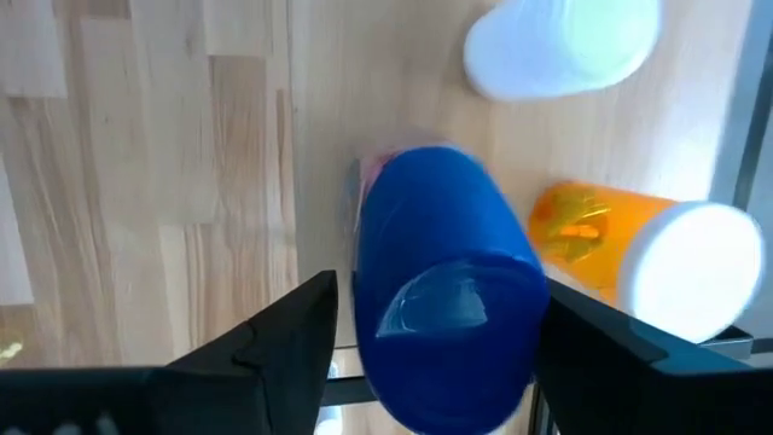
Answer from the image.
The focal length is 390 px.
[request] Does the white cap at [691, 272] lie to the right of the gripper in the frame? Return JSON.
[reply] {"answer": true}
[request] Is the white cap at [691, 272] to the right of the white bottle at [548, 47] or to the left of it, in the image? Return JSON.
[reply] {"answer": "right"}
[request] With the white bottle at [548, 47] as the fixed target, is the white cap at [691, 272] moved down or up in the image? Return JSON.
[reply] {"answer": "up"}
